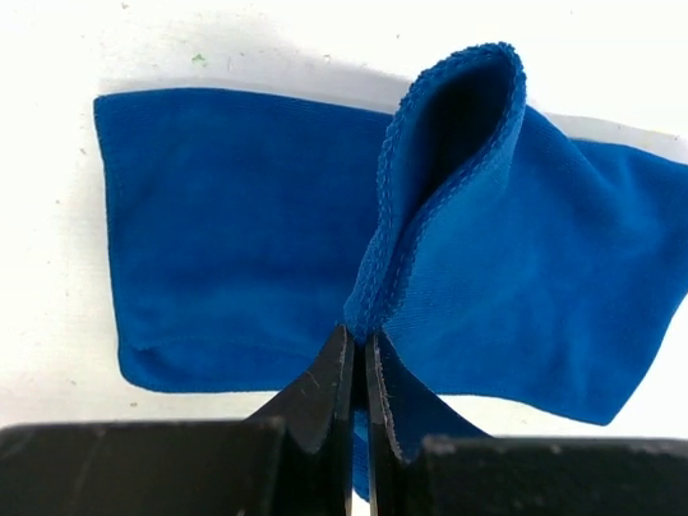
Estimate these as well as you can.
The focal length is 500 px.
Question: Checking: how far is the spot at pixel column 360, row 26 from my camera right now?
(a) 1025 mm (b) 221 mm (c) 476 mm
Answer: b

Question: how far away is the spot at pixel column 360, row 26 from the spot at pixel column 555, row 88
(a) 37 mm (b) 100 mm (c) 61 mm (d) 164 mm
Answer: b

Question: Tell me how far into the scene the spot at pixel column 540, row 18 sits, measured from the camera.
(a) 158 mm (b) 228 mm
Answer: b

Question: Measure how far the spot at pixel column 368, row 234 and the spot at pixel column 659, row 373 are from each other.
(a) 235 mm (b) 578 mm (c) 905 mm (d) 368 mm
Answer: a

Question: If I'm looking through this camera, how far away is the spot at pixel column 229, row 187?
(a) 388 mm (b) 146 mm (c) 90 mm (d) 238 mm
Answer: d

